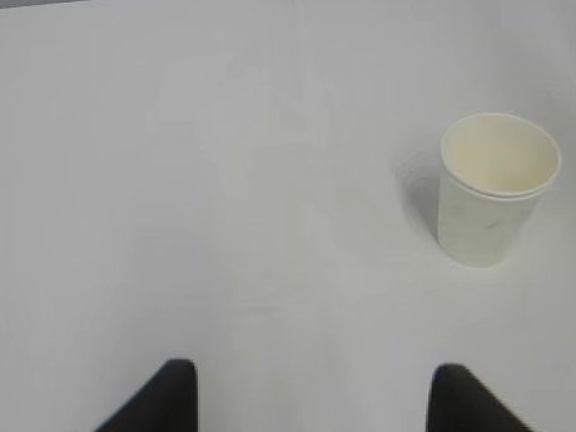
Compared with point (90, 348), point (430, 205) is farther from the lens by six centimetres.
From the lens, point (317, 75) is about fifty-seven centimetres away.
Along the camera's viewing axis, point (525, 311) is thirty-nine centimetres out.
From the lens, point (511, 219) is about thirty-seven centimetres away.
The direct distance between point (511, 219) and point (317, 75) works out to twenty-seven centimetres.
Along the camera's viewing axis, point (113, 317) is forty-one centimetres out.
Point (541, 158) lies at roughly thirty-seven centimetres from the camera.
